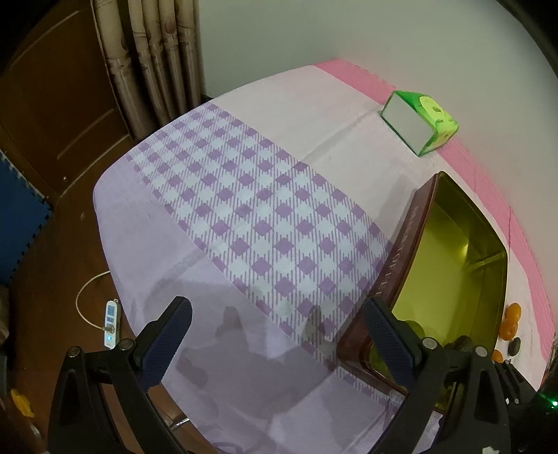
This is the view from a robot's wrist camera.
(1) Report the depth value at the power strip at pixel (111, 322).
a: 56.5 centimeters
b: 114.9 centimeters
c: 80.6 centimeters
d: 39.6 centimeters
Solution: a
(2) depth check: the point at (359, 248) vs the point at (158, 294), which is farther
a: the point at (158, 294)
b: the point at (359, 248)
Solution: b
(3) What's the camera depth reading for the tray at pixel (412, 251)?
a: 25.6 centimeters
b: 14.9 centimeters
c: 8.7 centimeters
d: 44.0 centimeters
Solution: b
(4) Can you tell how far the point at (275, 257) is from the camera?
a: 30.8 centimeters
b: 17.9 centimeters
Solution: b
(5) Need depth of the point at (133, 130) from the camera.
a: 46.5 centimeters
b: 73.0 centimeters
c: 114.8 centimeters
d: 180.5 centimeters
Solution: b
(6) please estimate depth for the point at (269, 303)
a: 11.2 centimeters
b: 16.4 centimeters
c: 24.2 centimeters
d: 7.6 centimeters
Solution: b
(7) Compute the depth of the point at (127, 107) in camera coordinates.
a: 37.2 centimeters
b: 61.1 centimeters
c: 164.5 centimeters
d: 100.2 centimeters
Solution: b
